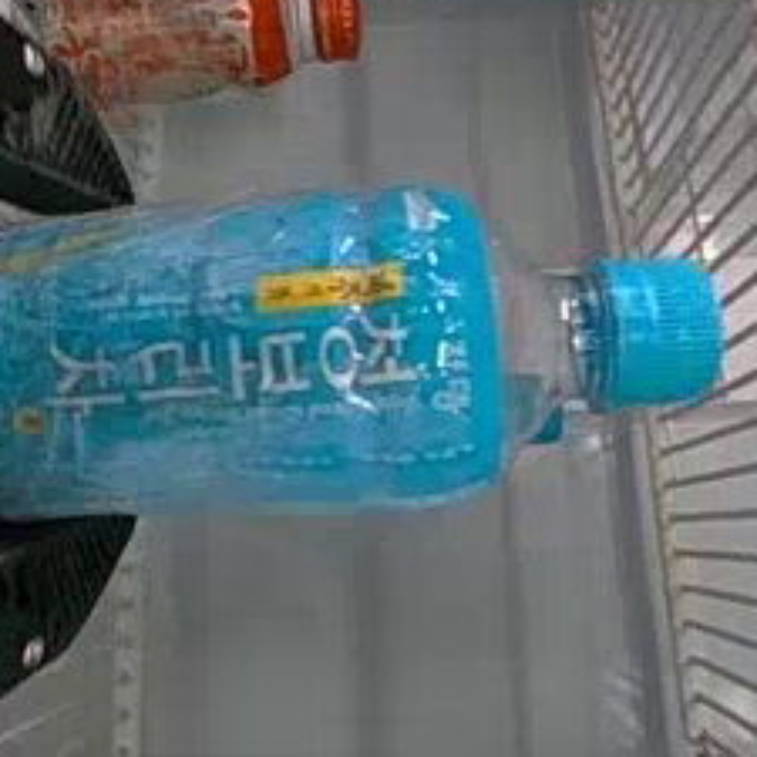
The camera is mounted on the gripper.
> A hand sweeping in sideways from the right side of the frame would come level with which one first, the blue bottle at (301, 354) or the blue cap at (651, 311)?
the blue cap
> Imagine wiping the image blank with a sideways stroke beginning at the left border. Does the blue cap at (651, 311) vanish ahead of the centre point?
no
